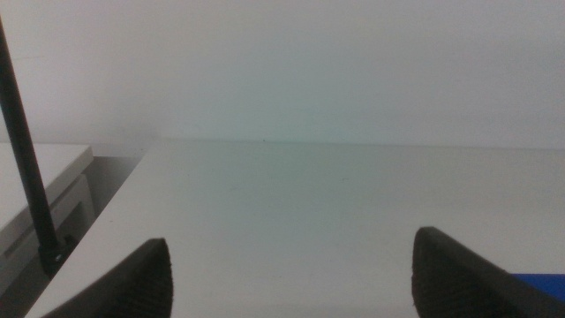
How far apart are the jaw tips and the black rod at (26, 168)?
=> Approx. 42.8 centimeters.
